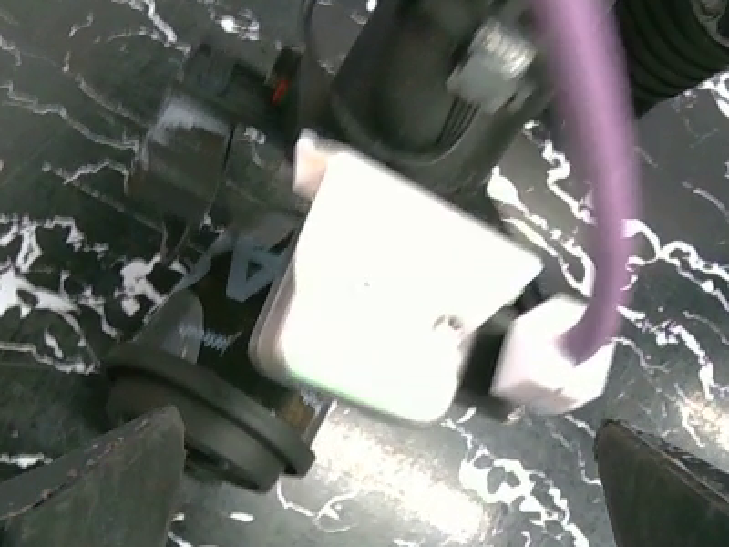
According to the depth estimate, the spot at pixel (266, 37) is 37.4 cm from the camera.
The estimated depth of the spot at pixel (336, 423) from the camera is 34.3 cm.
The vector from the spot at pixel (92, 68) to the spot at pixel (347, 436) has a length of 20.8 cm.
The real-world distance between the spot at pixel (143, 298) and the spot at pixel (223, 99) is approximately 13.1 cm.
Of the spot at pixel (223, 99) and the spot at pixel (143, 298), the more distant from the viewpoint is the spot at pixel (143, 298).
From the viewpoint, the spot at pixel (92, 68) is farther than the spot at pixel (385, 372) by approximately 19.9 cm.
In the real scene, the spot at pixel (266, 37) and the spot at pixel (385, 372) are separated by 27.4 cm, point to point.
